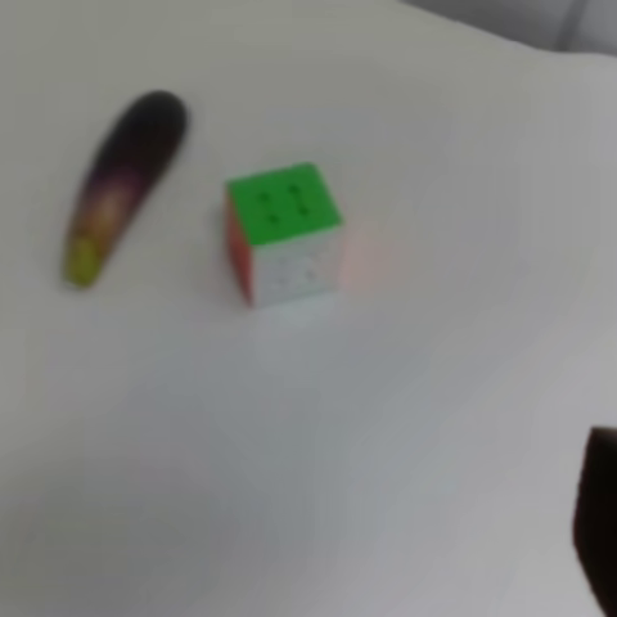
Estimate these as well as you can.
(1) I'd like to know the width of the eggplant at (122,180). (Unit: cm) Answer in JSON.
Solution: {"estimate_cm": 3.6}
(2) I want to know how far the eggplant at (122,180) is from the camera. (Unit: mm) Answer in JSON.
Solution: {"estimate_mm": 468}
